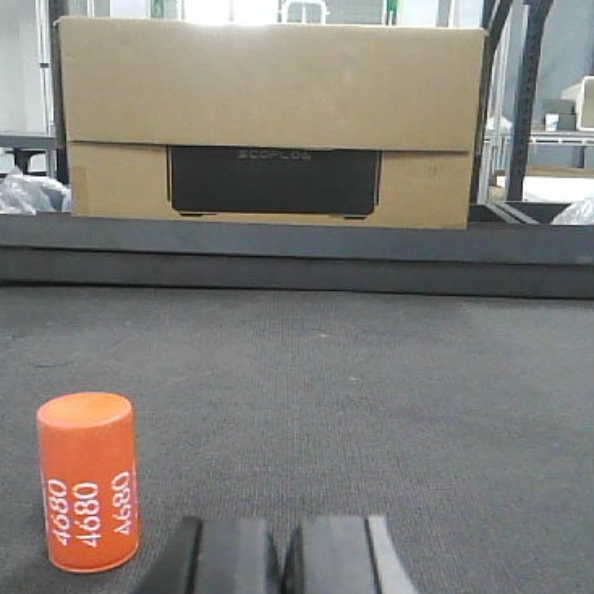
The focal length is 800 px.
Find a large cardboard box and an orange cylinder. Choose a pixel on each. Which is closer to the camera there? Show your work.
Large cardboard box: pixel (284, 122), depth: about 88.4 cm
Orange cylinder: pixel (86, 429), depth: about 37.3 cm
Comparison: 37.3 < 88.4
Answer: orange cylinder
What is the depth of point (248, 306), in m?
0.855
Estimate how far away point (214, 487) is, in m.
0.479
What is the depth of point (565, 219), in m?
1.692
